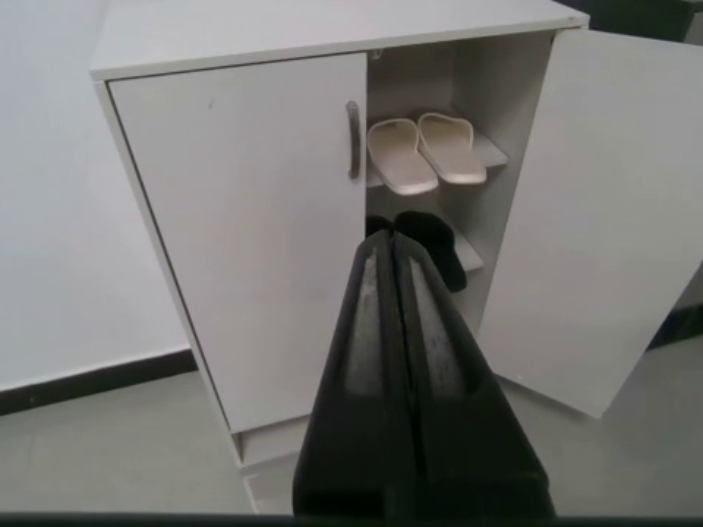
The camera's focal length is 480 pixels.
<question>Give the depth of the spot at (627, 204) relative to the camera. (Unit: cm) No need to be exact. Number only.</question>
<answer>58</answer>
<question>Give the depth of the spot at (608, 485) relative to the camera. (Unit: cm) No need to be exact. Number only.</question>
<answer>89</answer>
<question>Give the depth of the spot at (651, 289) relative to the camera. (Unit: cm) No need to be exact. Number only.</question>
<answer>62</answer>
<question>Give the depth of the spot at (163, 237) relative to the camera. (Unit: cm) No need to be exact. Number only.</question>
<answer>51</answer>
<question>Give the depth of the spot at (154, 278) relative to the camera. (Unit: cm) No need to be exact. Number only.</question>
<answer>87</answer>
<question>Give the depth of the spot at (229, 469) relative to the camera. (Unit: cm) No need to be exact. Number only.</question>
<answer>89</answer>
